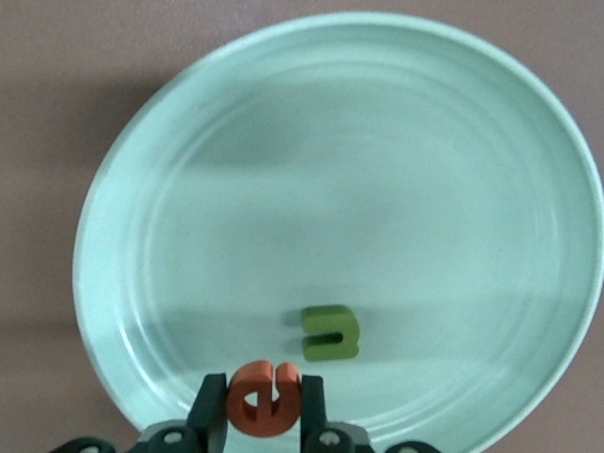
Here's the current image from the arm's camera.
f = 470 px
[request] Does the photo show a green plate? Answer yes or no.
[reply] Yes.
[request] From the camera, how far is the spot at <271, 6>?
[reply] 16 centimetres or so.
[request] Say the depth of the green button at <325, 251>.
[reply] I don't see a green button.
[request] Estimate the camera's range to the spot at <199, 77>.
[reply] Somewhere near 14 centimetres.
